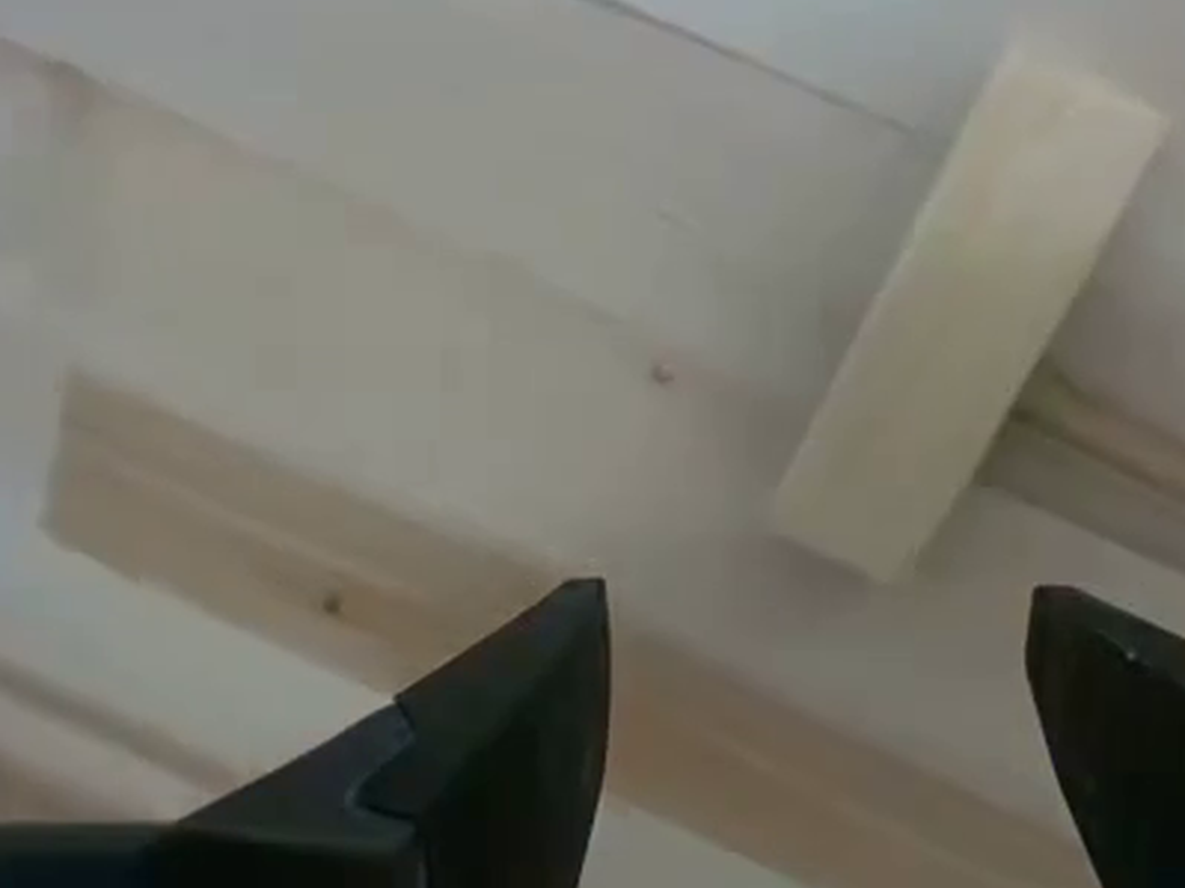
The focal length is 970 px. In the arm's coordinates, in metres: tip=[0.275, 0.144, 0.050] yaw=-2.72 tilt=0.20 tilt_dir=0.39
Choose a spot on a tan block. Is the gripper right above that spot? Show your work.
Tan block: at (969, 304)
Going straight down, the gripper lands at: (869, 455)
Error right in the image ≈ 0.015 m
Error up in the image ≈ 0.025 m
Image right, in the arm's axes = (cos(yaw), sin(yaw)) = (cos(-2.72), sin(-2.72)) = (-0.912, -0.409)
Image up, in the arm's axes = (-sin(yaw), cos(yaw)) = (0.409, -0.912)
Move = error right * image right + error up * image up = 0.015 * (-0.912, -0.409) + 0.025 * (0.409, -0.912) = (-0.003, -0.029) m
Goal = tip + move = (0.275, 0.144) + (-0.003, -0.029) = (0.272, 0.115) m
Length of the move = sqrt((-0.003)^2 + (-0.029)^2) = 0.029 m
Lined up (within 0.02 m)? 0.029 >= 0.02, so no
